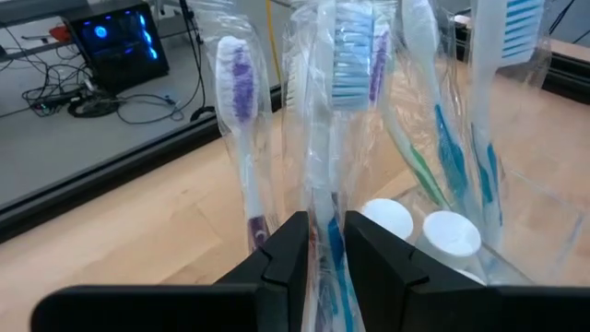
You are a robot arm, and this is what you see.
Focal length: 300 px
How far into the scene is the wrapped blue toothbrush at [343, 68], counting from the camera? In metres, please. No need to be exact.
Roughly 0.11 m from the viewpoint.
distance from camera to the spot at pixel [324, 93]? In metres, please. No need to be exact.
Its depth is about 0.11 m.
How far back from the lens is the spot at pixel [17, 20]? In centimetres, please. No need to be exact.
Roughly 171 cm.
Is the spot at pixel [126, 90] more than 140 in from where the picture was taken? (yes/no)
no
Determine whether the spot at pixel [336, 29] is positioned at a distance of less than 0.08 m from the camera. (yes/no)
no
